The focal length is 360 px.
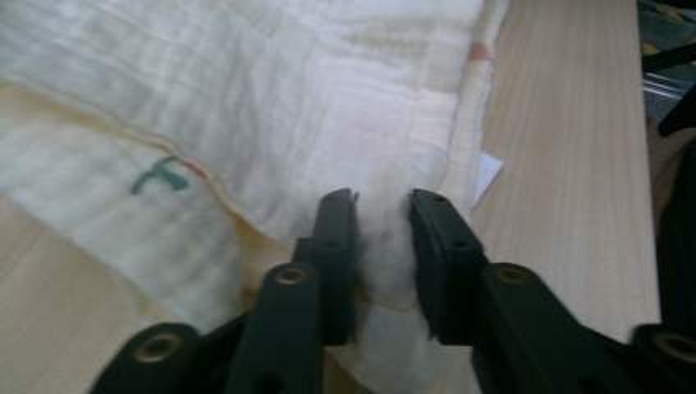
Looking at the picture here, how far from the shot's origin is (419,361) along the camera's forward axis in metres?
0.082

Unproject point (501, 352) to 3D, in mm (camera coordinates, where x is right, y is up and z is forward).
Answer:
(27, -27, 61)

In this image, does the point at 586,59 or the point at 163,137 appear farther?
the point at 586,59

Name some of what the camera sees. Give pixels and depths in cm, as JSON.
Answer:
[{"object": "cloth", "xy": [288, 107], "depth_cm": 12.0}, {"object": "white tag", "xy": [488, 174], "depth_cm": 12.8}]

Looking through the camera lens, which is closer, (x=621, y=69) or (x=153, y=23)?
(x=153, y=23)

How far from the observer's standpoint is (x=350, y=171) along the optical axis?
4.12 inches

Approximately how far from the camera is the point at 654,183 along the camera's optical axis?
0.209 m

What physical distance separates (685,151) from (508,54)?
0.507ft

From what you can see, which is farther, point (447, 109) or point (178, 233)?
point (447, 109)

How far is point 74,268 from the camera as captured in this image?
0.088 meters

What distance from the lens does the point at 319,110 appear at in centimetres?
12.1

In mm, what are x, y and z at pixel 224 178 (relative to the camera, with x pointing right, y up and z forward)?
(-34, 5, 98)

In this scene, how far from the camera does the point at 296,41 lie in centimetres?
14.3

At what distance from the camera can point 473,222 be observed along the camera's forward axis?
11.4cm

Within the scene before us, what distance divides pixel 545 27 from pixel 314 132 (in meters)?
0.135

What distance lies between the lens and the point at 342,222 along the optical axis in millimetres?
84

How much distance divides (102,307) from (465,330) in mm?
89

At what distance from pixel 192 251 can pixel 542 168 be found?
12.3cm
